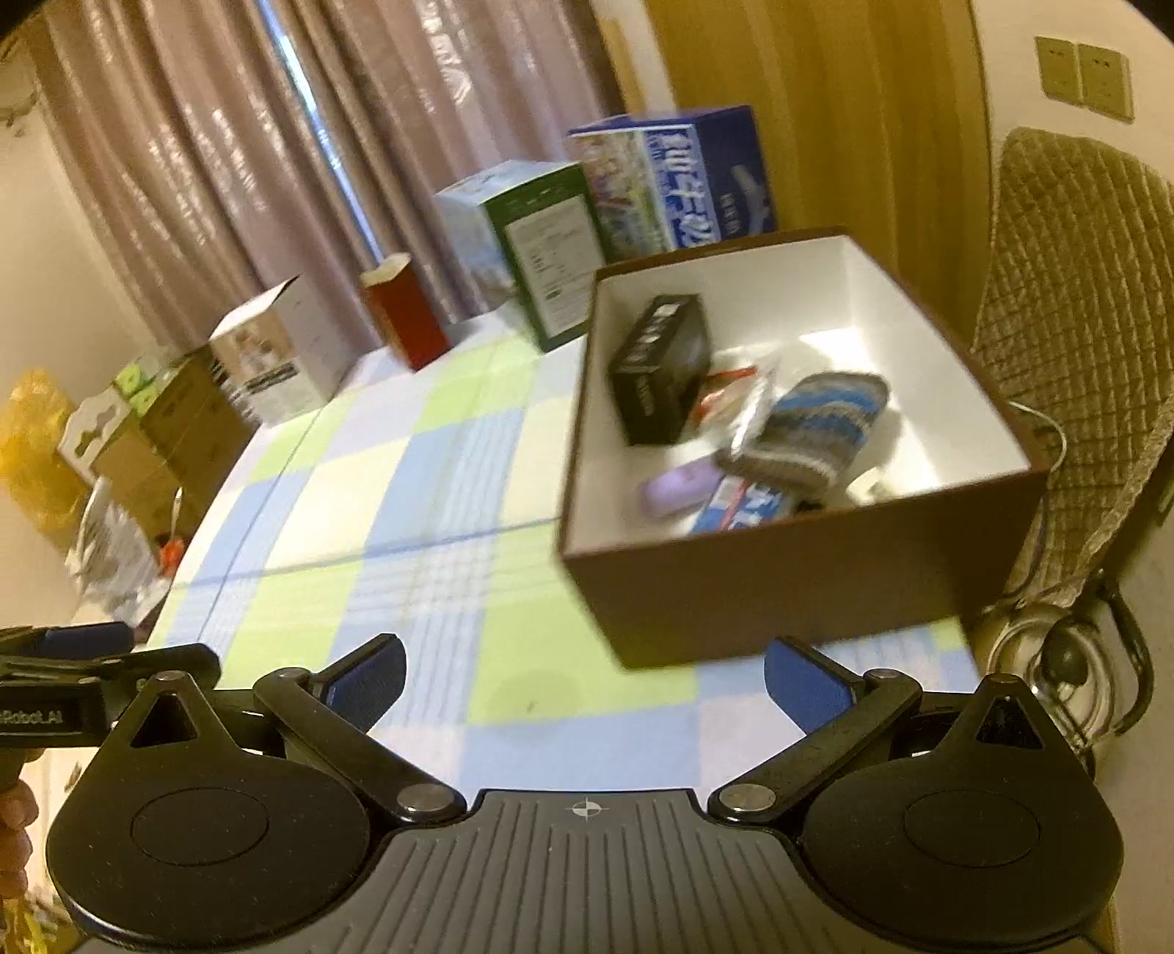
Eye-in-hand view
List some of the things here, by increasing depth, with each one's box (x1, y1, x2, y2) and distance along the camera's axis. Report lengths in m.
brown open box: [558, 231, 1048, 666]; 0.284 m
striped knit hat: [715, 371, 890, 500]; 0.347 m
purple bottle: [640, 456, 725, 517]; 0.379 m
small black box: [608, 295, 711, 445]; 0.402 m
blue cardboard box: [567, 106, 777, 259]; 0.497 m
green white box: [435, 159, 608, 351]; 0.539 m
red box: [360, 254, 451, 371]; 0.660 m
white cardboard box: [210, 276, 358, 424]; 0.671 m
brown cardboard box: [61, 350, 254, 539]; 1.158 m

